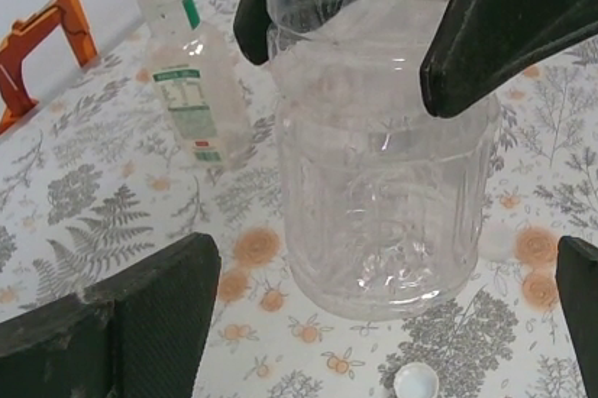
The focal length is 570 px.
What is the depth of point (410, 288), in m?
0.18
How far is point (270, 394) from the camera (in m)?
0.40
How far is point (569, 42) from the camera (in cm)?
13.8
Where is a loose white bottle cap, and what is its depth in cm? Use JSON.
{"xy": [414, 385], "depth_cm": 39.9}
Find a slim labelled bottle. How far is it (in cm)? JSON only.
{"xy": [190, 73], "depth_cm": 47.2}
